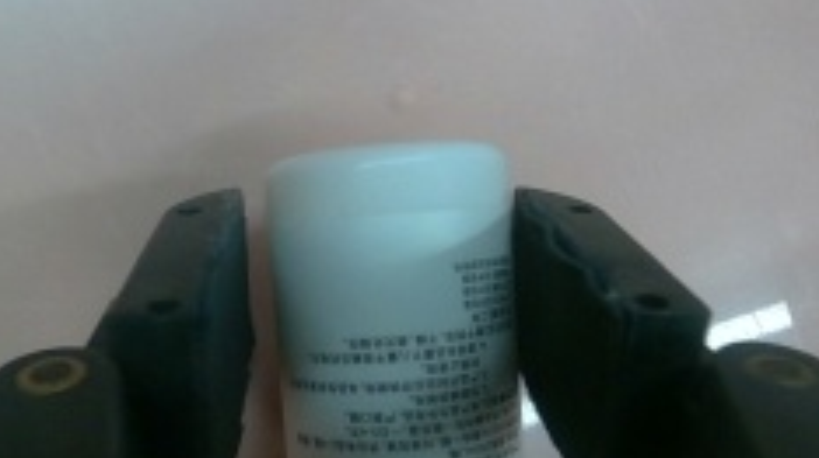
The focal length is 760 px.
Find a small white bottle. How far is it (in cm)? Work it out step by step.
Position in the image: (397, 389)
Endpoints: (289, 436), (520, 428)
Apparent size = √((520 − 289)² + (436 − 428)²) = 231 px
Actual size ≈ 2.9 cm
Depth = focal length × actual size ÷ apparent size = 760 × 2.9 ÷ 231 = 9.5 cm
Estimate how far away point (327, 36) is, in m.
0.11
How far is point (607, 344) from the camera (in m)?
0.08
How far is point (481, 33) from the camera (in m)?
0.11
